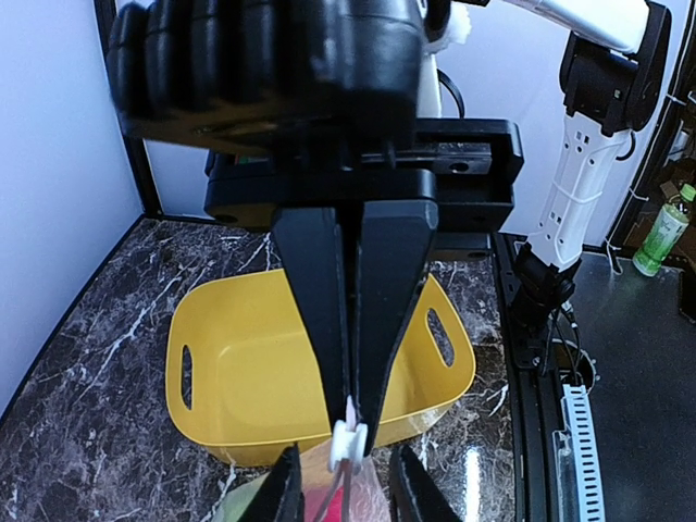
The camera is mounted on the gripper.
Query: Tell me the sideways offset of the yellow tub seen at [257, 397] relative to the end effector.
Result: Compared with the fingertips, the yellow tub seen at [257, 397] sits off to the side by 10.7 centimetres left.
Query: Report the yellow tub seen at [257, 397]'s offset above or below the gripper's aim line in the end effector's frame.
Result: For the arm to point straight at the yellow tub seen at [257, 397], its up/down shift in the tool frame is 24.7 centimetres down.
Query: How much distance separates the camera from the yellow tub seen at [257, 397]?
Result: From the lens, the yellow tub seen at [257, 397] is about 44.1 centimetres away.
